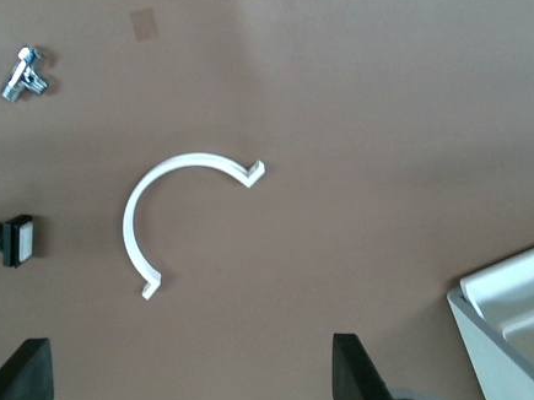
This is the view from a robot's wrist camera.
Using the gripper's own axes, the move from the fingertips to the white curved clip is 0.9 inches left, 1.5 inches up and 13.6 inches forward.
